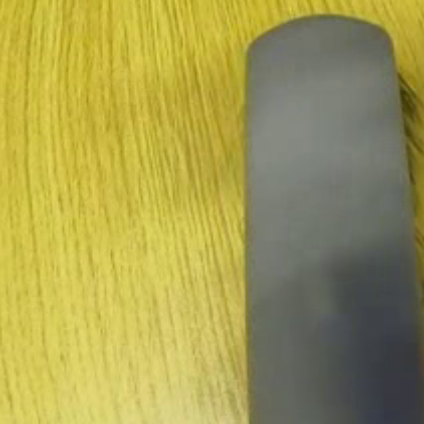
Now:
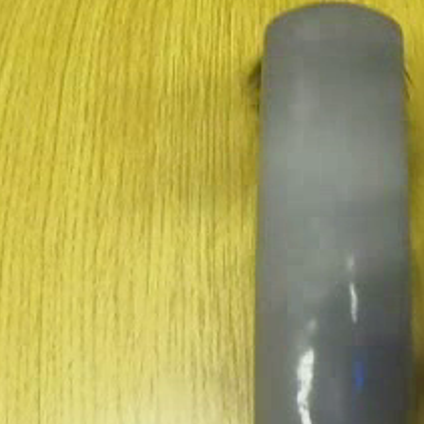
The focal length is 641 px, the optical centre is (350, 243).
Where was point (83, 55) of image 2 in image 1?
[36, 123]
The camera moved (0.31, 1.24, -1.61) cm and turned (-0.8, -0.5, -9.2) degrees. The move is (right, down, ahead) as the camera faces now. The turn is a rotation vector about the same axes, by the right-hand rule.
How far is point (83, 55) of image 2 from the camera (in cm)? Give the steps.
Same point in image 1: (36, 123)
Lens distortion: too large to triangulate
Depth ≈ 18.8 cm
